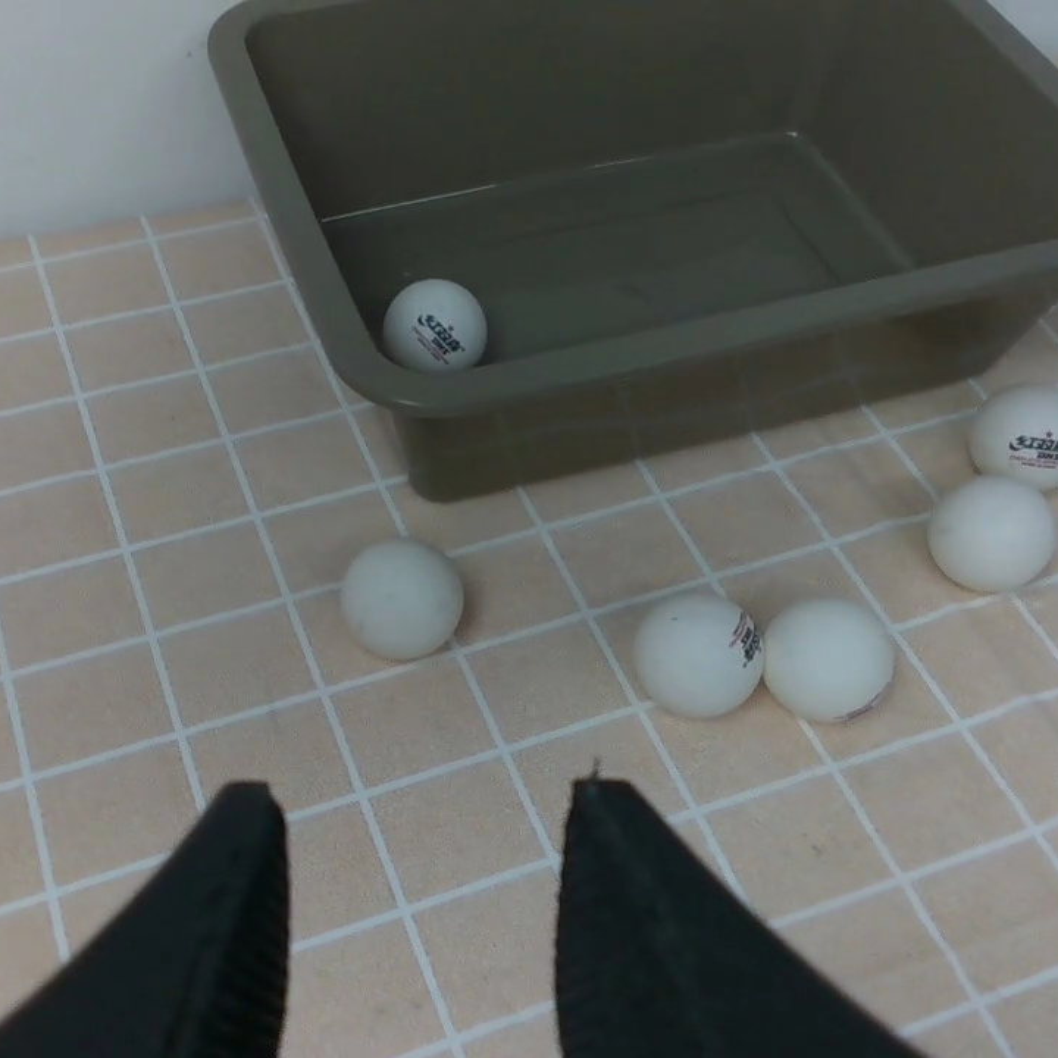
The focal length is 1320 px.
Camera distance of the ball near <698, 637>? I need it in inches. Tell me briefly. Answer: Relative to the camera, the ball near <698, 637> sits at a depth of 16.0 inches.
How broad is the ball near <698, 637>? I need it in inches. Tell me briefly. Answer: The true width of the ball near <698, 637> is 1.5 inches.
